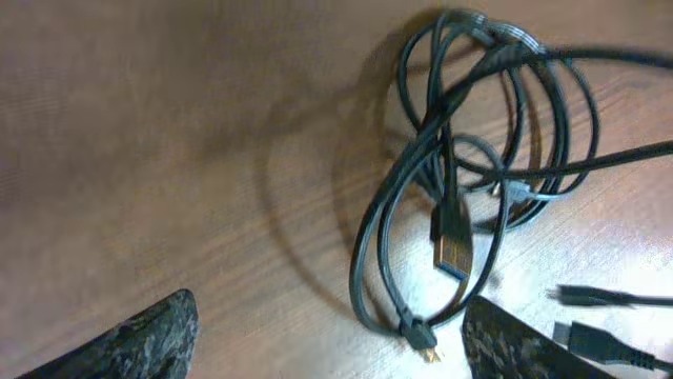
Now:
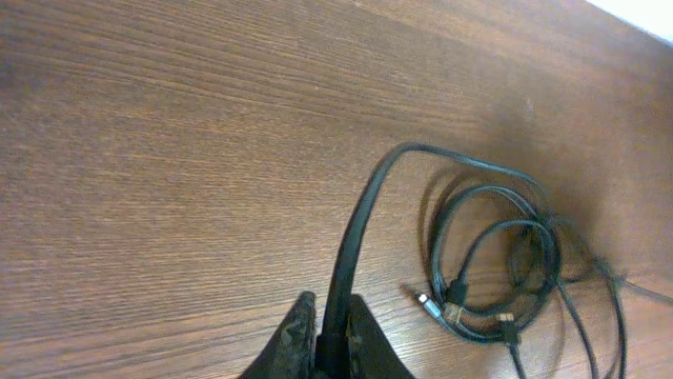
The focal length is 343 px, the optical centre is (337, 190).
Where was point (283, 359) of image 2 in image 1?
on the gripper
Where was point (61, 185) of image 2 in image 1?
out of view
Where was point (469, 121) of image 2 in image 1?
out of view
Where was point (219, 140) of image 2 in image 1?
out of view
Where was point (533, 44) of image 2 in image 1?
out of view
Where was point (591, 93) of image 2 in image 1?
out of view
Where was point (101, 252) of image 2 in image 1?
out of view
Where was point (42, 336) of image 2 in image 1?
out of view
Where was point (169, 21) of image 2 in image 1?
out of view
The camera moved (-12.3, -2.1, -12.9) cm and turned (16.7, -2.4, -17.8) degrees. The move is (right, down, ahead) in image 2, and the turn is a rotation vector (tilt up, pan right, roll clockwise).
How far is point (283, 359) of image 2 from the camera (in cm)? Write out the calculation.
Same point in image 1: it moves with the camera, so can't triangulate
Depth by eye ≈ 6.0 cm
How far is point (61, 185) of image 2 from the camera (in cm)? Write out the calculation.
Same point in image 1: out of view, so can't triangulate
Depth by eye ≈ 18.3 cm
